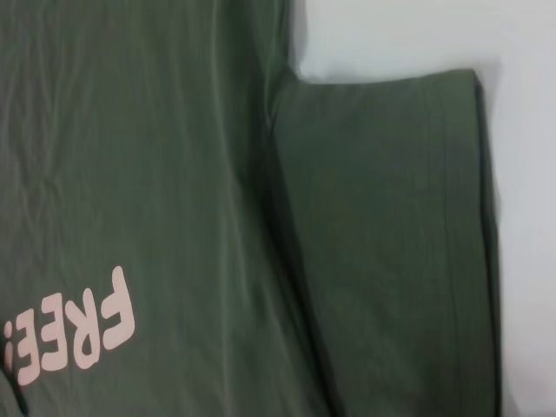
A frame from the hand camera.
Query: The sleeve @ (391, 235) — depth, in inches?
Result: 8.5 inches
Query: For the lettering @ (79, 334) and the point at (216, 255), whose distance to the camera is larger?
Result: the lettering @ (79, 334)
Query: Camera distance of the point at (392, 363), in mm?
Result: 211 millimeters
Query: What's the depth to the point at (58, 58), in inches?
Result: 16.1 inches
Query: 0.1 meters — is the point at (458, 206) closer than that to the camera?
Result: nope
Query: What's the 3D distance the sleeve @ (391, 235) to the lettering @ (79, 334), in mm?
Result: 240 millimeters
